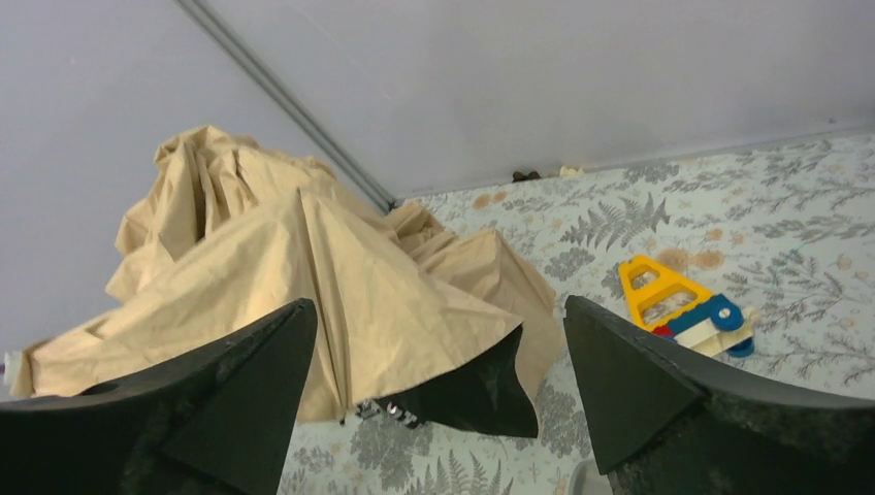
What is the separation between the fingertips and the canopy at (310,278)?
around 12.1cm
